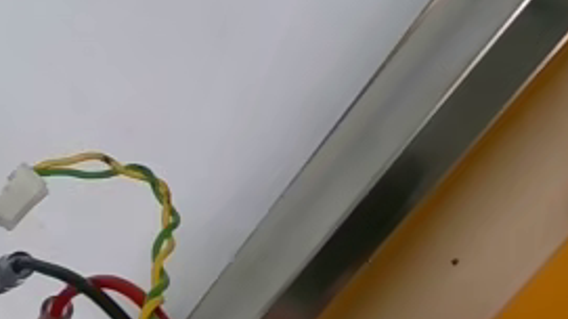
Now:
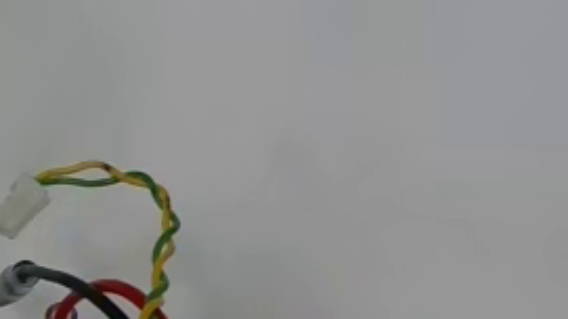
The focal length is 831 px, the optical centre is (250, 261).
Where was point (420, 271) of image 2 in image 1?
out of view
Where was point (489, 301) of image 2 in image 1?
out of view
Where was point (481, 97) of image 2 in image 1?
out of view
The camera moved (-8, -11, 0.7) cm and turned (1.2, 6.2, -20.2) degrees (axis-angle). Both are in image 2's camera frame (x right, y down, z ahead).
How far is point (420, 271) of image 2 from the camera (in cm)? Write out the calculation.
Match in image 1: out of view, so can't triangulate
Estimated depth ≈ 16.5 cm
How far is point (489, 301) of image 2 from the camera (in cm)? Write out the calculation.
Match in image 1: out of view, so can't triangulate
Estimated depth ≈ 16.6 cm
